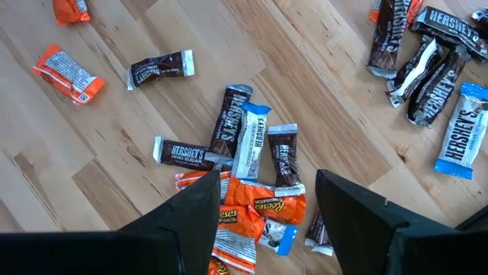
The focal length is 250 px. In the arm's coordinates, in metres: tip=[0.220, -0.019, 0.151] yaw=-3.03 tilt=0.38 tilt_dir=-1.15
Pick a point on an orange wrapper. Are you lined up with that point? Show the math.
Orange wrapper: pixel (56, 68)
Going straight down, the gripper lands at: (276, 156)
Error right in the picture ≈ -0.246 m
Error up in the picture ≈ 0.098 m
Picture right, in the arm's axes = (cos(yaw), sin(yaw)) = (cos(-3.03), sin(-3.03)) = (-0.994, -0.111)
Picture up, in the arm's axes = (-sin(yaw), cos(yaw)) = (0.111, -0.994)
Move = error right · picture right + error up · picture up = -0.246 · (-0.994, -0.111) + 0.098 · (0.111, -0.994) = (0.255, -0.070) m
New position = tip + move = (0.220, -0.019) + (0.255, -0.070) = (0.475, -0.089) m
Length of the move = √(0.255² + (-0.070)²) = 0.264 m
Lined up (within 0.02 m)? 0.264 ≥ 0.02, so no
